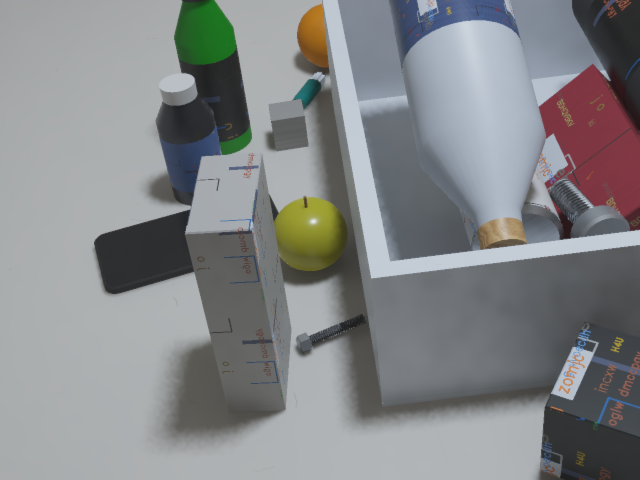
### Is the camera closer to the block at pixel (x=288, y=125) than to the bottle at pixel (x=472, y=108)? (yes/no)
no

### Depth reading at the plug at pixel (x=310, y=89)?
That's 965 mm.

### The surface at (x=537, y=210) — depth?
It's roughly 675 mm from the lens.

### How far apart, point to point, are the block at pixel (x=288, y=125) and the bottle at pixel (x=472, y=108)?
It comes to 294 mm.

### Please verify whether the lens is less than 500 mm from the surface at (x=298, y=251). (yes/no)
no

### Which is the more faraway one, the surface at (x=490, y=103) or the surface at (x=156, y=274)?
It's the surface at (x=156, y=274).

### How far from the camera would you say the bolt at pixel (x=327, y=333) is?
It's roughly 710 mm from the lens.

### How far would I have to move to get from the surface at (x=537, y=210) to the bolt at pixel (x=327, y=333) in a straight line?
Looks like 175 mm.

